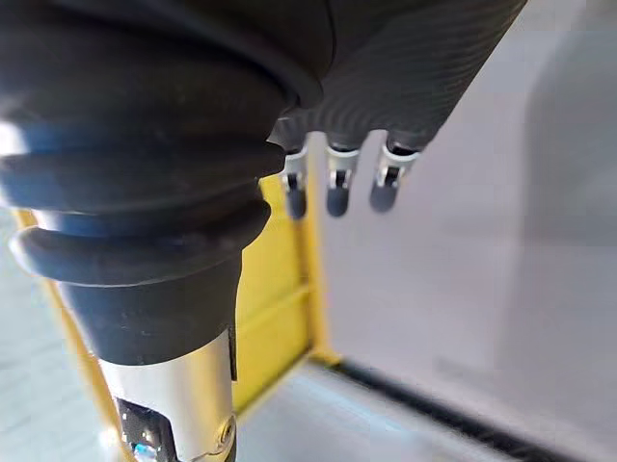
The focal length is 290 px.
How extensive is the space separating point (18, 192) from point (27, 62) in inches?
0.86

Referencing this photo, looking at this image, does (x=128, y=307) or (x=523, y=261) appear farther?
(x=523, y=261)

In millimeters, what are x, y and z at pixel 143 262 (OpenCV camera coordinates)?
(-31, 4, 57)

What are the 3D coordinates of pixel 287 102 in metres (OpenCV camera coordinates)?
(-0.003, -0.035, 0.073)

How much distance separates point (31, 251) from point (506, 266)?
55.5cm

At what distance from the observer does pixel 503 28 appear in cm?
7.3

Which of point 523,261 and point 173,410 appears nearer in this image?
point 173,410

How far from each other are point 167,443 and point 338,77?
0.110 meters

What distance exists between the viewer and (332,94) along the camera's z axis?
90 mm

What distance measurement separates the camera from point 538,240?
1.399ft

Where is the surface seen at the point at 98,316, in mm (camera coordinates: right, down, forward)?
(-44, 16, 64)

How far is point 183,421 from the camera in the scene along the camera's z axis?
79 millimetres

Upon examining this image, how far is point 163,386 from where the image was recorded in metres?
0.075

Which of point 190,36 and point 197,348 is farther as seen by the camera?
point 197,348

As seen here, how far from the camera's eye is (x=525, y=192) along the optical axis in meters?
0.416

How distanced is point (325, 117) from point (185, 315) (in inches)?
3.07

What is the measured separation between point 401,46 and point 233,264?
0.225ft

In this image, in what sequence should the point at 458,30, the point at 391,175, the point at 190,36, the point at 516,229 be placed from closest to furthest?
1. the point at 190,36
2. the point at 458,30
3. the point at 391,175
4. the point at 516,229

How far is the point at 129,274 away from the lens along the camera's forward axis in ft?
0.187

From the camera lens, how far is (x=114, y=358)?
70 millimetres

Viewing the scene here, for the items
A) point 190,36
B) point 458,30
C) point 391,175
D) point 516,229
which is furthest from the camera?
point 516,229

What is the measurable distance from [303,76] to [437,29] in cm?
3.3

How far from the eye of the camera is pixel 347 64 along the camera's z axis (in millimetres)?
79
